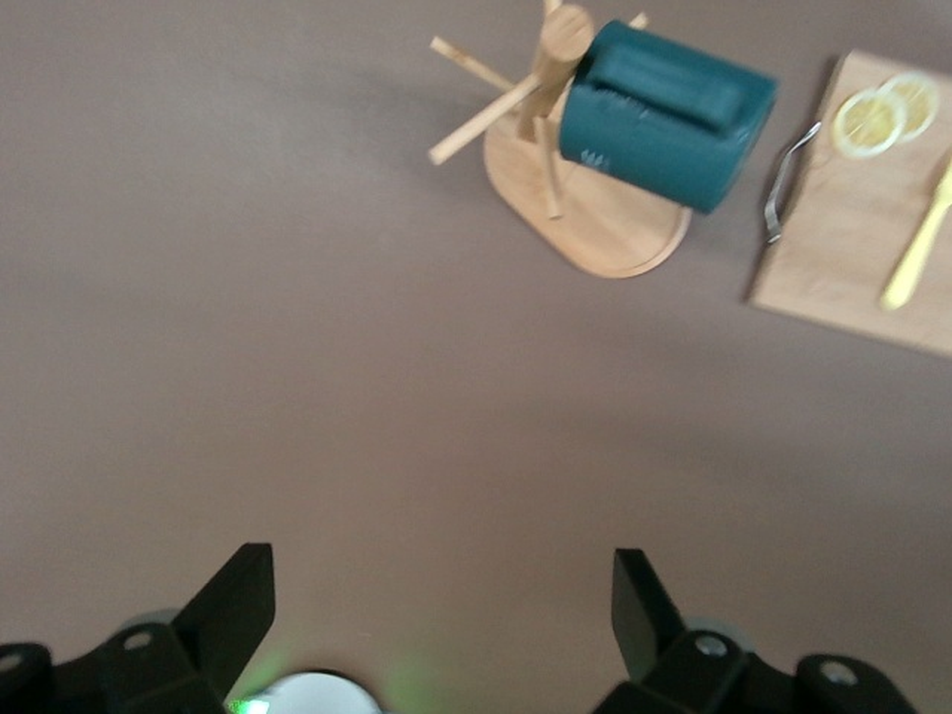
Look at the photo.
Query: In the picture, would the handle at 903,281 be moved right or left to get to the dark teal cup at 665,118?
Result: left
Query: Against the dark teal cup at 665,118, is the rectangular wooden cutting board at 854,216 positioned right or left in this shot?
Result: right
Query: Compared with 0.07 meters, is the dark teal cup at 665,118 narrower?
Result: no
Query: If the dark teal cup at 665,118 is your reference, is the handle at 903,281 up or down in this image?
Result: down
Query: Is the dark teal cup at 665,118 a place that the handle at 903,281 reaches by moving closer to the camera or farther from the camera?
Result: closer
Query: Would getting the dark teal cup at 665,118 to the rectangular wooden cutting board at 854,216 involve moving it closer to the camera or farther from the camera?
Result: farther
